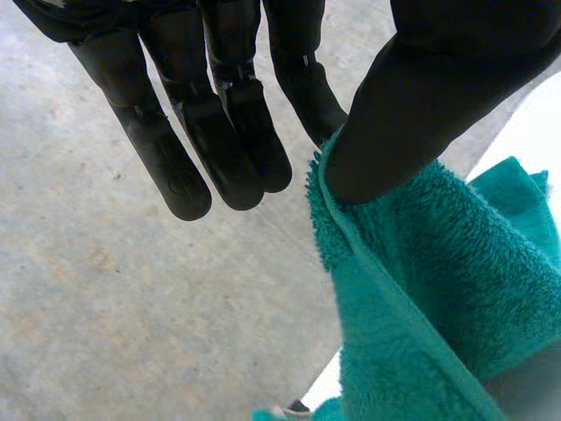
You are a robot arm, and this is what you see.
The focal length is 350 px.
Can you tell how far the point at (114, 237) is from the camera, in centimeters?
About 57.0cm
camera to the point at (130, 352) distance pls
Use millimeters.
About 546mm
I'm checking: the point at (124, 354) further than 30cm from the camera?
Yes
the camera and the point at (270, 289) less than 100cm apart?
Yes
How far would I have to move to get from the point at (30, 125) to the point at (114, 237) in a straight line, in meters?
About 0.237m
